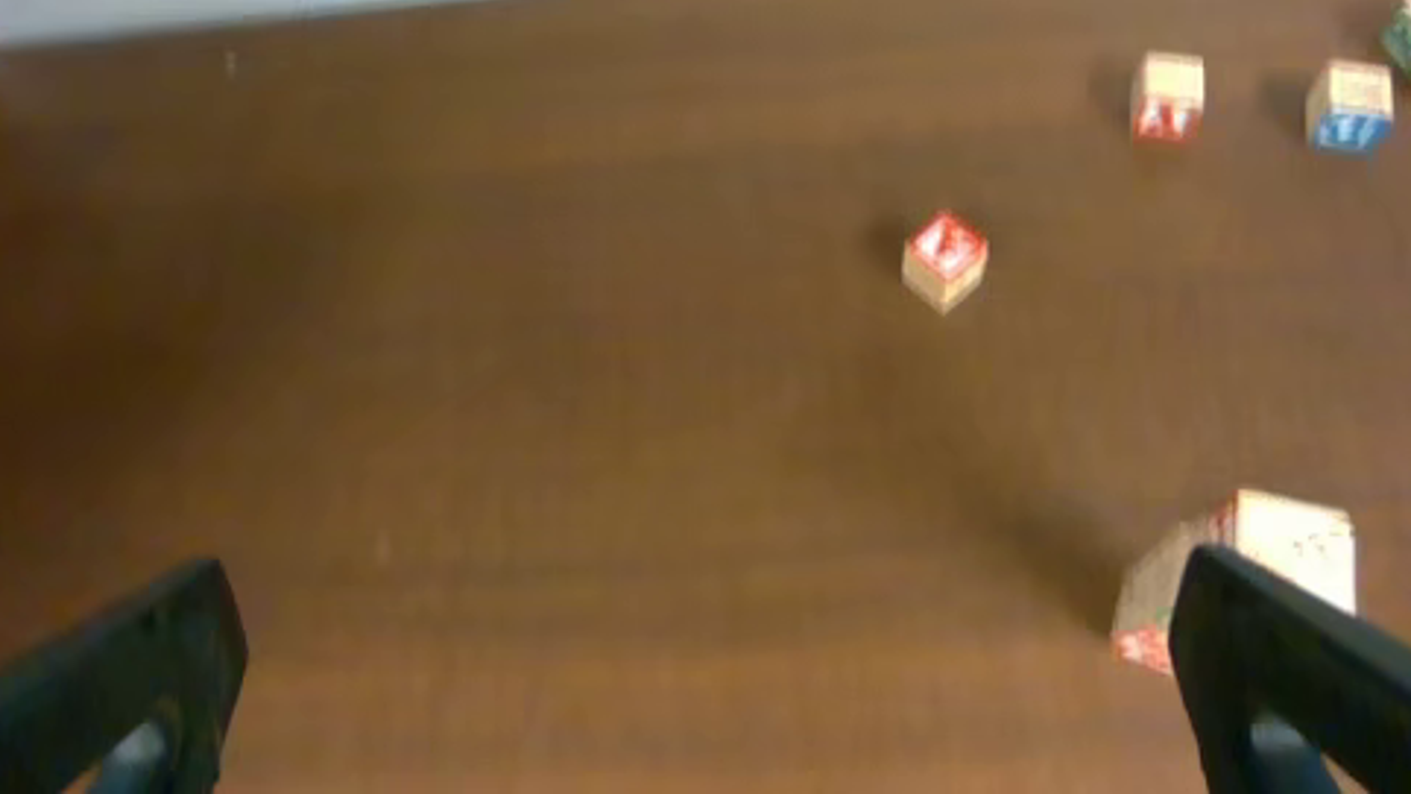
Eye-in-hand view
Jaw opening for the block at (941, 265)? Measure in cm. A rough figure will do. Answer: around 4 centimeters
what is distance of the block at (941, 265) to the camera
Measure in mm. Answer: around 471 millimeters
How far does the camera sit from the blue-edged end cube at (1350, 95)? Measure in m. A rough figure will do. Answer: around 0.50 meters
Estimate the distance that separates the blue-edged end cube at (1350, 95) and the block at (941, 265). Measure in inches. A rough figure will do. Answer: around 10 inches
